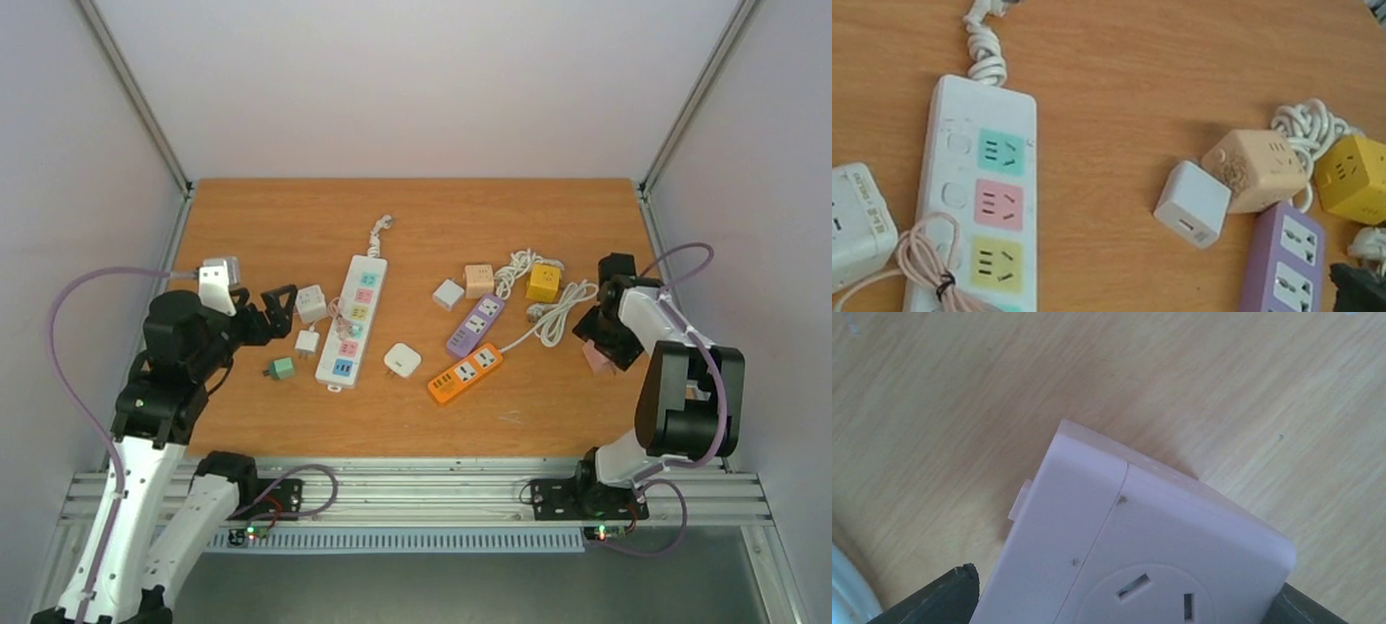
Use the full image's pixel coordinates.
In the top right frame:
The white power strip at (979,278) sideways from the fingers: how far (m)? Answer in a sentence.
Seen from the wrist camera, the white power strip at (979,278) is offset from the fingertips by 0.03 meters to the left.
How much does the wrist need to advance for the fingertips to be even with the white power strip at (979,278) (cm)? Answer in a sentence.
The axial distance from the jaws to the white power strip at (979,278) is 21 centimeters.
